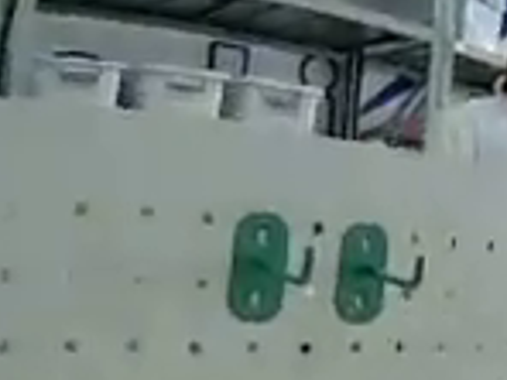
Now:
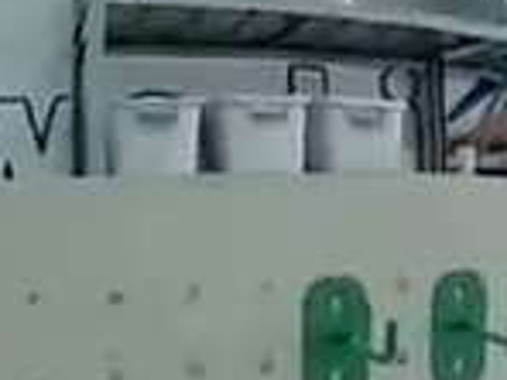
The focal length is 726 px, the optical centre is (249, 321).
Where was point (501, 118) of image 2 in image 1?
[414, 116]
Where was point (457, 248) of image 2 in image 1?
[368, 203]
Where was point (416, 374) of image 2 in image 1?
[322, 307]
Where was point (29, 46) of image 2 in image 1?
out of view
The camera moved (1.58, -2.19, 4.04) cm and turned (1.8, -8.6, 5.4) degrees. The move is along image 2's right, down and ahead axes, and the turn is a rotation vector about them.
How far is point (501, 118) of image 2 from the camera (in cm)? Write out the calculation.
Match in image 1: (414, 116)
Lens distortion: too large to triangulate
Depth by eye ~ 294.7 cm
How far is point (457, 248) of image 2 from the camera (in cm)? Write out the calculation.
Match in image 1: (368, 203)
Lens distortion: too large to triangulate
Depth by eye ~ 26.4 cm
